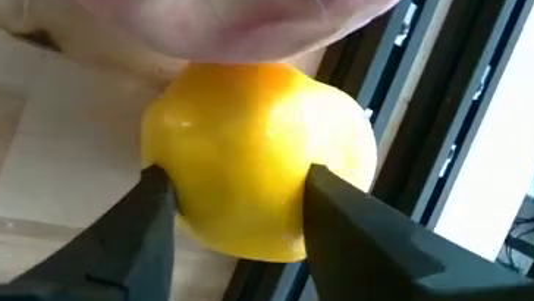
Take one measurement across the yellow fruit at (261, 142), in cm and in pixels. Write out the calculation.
True span ≈ 4.2 cm
Edges: (187, 223), (318, 83)
Apparent span = √((318 − 187)² + (223 − 83)²) = 192 px
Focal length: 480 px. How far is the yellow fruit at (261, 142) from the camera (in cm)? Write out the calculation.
Distance = focal length × true span ÷ apparent span = 480 × 4.2 ÷ 192 = 10.5 cm
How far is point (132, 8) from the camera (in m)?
0.080
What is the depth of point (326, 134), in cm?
10.3
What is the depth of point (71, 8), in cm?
11.4
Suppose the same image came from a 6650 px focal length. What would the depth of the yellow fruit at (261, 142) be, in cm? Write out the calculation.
Distance = focal length × true span ÷ apparent span = 6650 × 4.2 ÷ 192 = 145.5 cm
